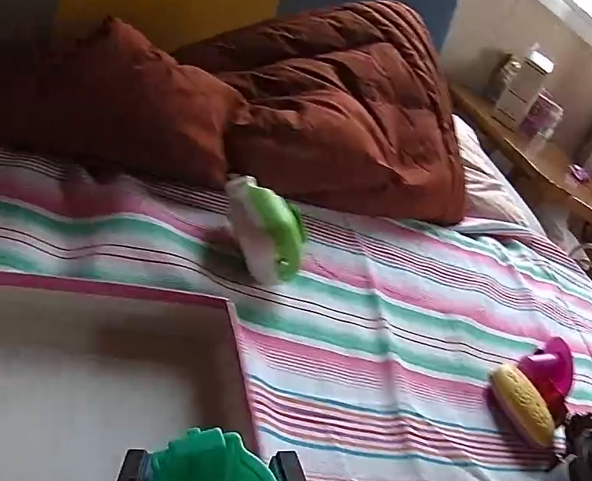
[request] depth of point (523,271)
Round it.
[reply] about 0.55 meters
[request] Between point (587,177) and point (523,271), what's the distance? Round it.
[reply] about 0.86 meters
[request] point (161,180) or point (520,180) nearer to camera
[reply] point (161,180)
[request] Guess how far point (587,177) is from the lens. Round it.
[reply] about 1.17 meters
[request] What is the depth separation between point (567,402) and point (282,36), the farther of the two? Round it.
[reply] about 0.20 meters
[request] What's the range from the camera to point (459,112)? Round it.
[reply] about 1.17 meters
